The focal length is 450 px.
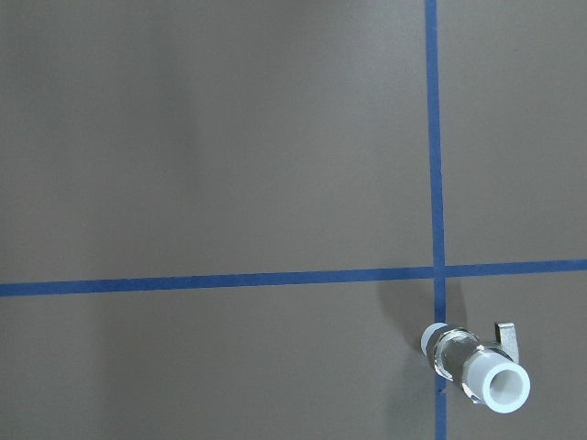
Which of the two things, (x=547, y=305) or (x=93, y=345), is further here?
(x=547, y=305)

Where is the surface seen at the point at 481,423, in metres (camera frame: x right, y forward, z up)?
(0.136, 0.397, -0.180)

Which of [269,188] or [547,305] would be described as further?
[547,305]

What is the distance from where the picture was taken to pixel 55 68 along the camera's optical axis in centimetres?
35.6

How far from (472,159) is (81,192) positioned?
328 millimetres

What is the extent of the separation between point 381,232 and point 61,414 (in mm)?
301

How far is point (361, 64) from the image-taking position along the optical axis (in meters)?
0.380

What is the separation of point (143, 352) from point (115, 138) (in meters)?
0.176

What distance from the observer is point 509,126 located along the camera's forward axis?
0.394 m

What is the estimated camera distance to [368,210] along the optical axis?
383 millimetres

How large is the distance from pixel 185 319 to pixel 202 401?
70mm

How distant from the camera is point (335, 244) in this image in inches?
14.99

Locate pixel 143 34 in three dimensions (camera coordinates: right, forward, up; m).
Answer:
(-0.151, 0.363, 0.152)

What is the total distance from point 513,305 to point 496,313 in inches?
0.65

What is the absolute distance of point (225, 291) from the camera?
37.2 centimetres

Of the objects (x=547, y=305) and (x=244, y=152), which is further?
(x=547, y=305)

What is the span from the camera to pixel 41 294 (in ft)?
1.173

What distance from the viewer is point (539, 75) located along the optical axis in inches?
15.58

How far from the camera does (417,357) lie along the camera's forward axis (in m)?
0.390

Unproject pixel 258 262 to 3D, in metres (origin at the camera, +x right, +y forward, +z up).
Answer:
(-0.059, 0.375, -0.035)

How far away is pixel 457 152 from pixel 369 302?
0.496 ft
